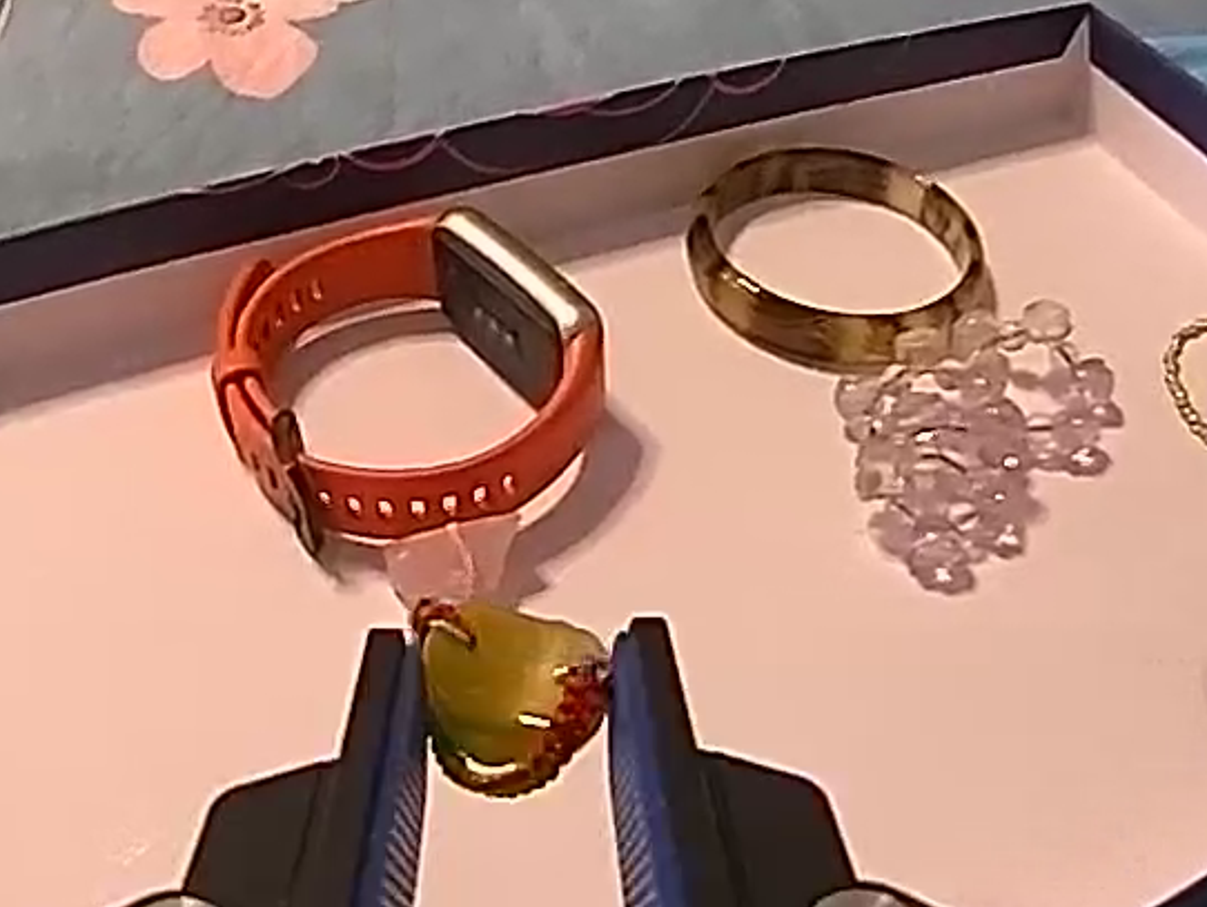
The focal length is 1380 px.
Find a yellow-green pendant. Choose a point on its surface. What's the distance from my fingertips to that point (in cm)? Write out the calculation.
Where the fingertips would meet: at (505, 676), depth: about 13.1 cm
Yellow-green pendant: at (511, 700), depth: about 12.3 cm
Ahead = object depth - fingertip depth = 12.3 - 13.1 = -0.8 cm
Right of the fingertips: about 0.1 cm
Down from the fingertips: about 0.0 cm
Total distance = sqrt(ahead^2 + right^2 + down^2) = sqrt((-0.8)^2 + 0.1^2 + 0.0^2) = 0.8 cm
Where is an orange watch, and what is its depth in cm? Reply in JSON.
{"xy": [413, 375], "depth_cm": 25.7}
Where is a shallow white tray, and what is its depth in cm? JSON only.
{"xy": [45, 665], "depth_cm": 20.6}
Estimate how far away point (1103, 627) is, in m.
0.209
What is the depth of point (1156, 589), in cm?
21.4
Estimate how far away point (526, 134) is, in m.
0.273
